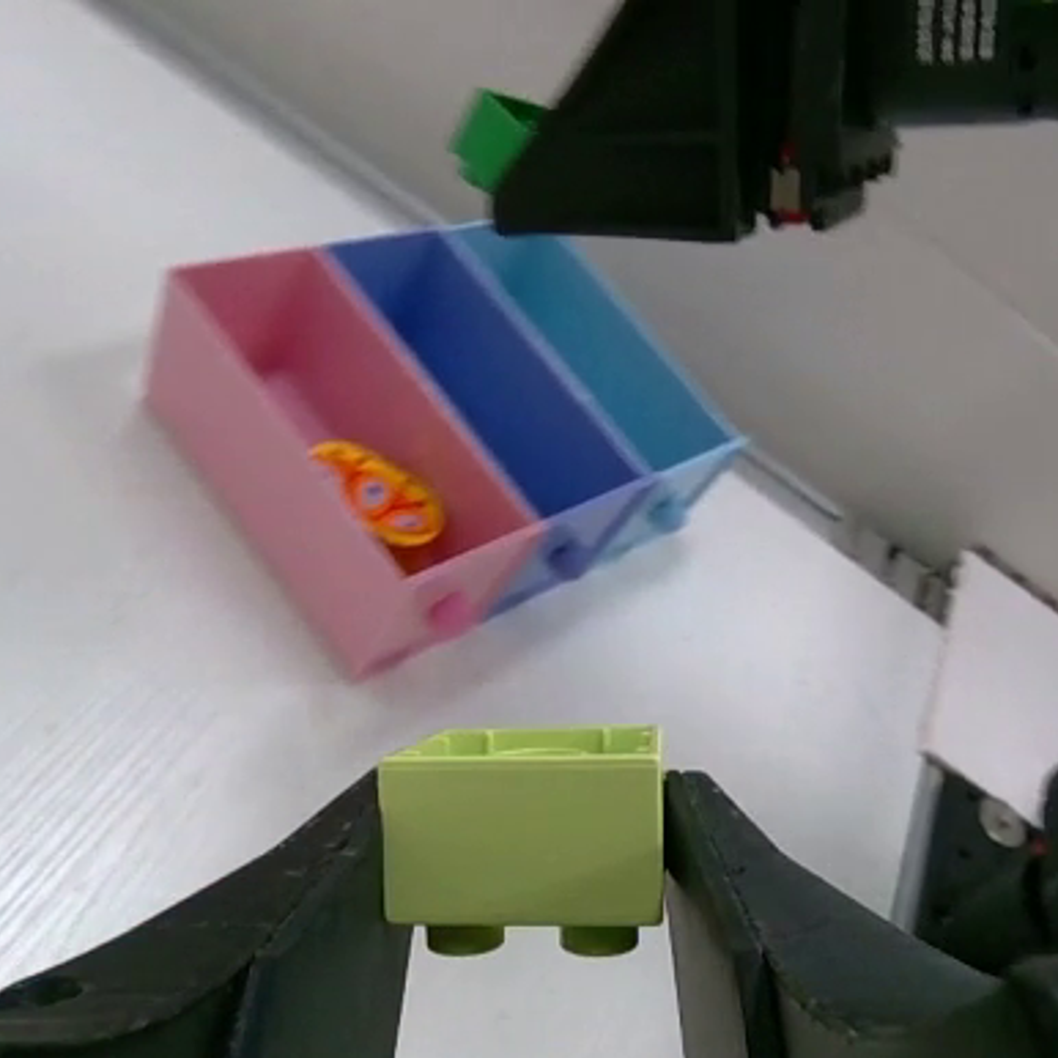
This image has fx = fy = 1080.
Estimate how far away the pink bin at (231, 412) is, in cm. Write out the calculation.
Physical size ≈ 18.2 cm
Edges: (196, 267), (467, 629)
Apparent size = √((467 - 196)² + (629 - 267)²) = 452 px
Distance from the camera = focal length × physical size / apparent size = 1080 × 18.2 / 452 = 43.5 cm
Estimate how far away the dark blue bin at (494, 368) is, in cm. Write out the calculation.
Physical size ≈ 17.9 cm
Edges: (430, 231), (586, 570)
Apparent size = √((586 - 430)² + (570 - 231)²) = 373 px
Distance from the camera = focal length × physical size / apparent size = 1080 × 17.9 / 373 = 51.8 cm
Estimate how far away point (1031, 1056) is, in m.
0.035
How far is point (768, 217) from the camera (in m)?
0.268
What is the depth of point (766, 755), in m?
0.535
